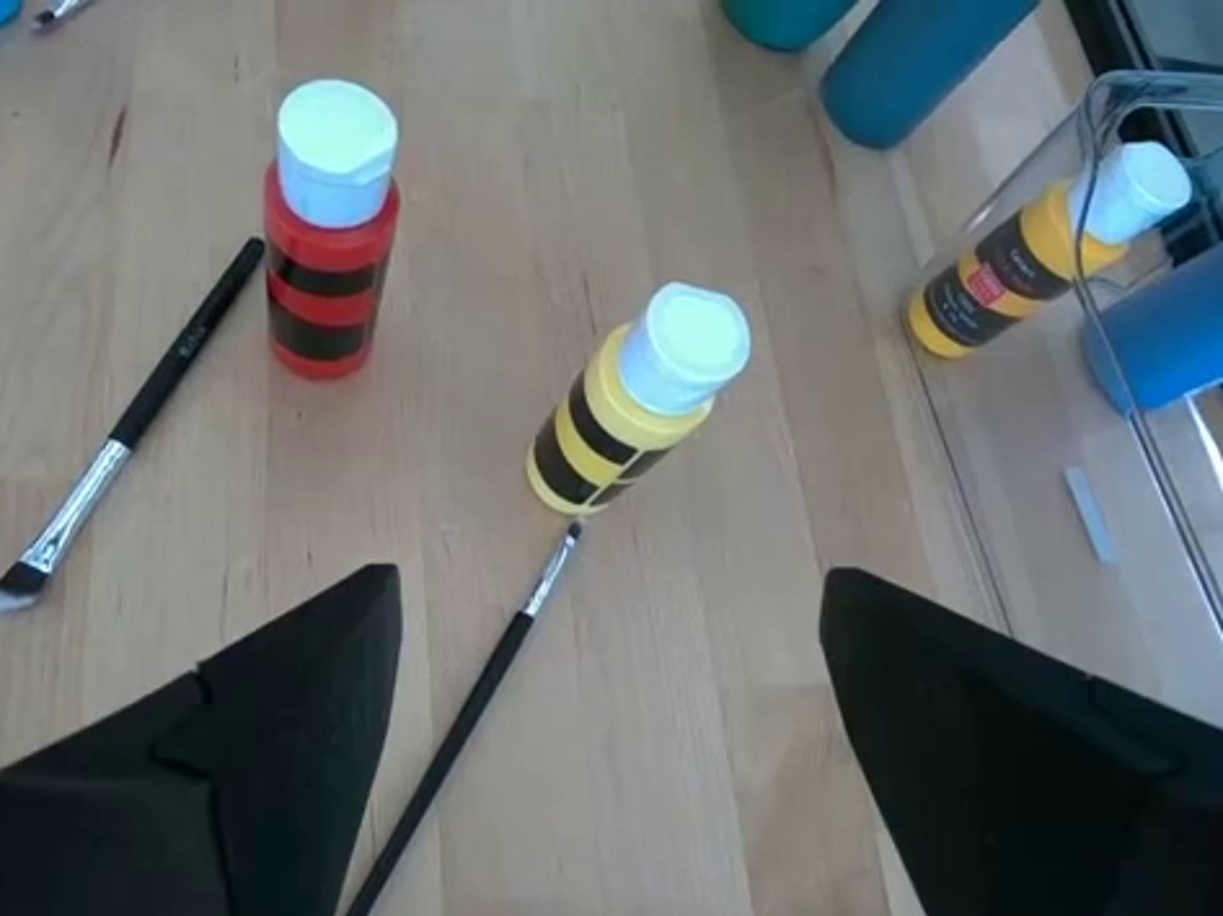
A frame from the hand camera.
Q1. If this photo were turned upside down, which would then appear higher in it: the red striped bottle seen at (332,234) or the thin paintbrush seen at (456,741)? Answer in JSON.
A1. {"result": "the thin paintbrush"}

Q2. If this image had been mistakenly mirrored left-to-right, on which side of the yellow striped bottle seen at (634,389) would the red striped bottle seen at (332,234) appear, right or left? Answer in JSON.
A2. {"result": "right"}

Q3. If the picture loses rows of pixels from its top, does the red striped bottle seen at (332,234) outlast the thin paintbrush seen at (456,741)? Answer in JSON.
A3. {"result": "no"}

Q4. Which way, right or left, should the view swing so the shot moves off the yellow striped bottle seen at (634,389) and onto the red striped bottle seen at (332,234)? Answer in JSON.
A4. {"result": "left"}

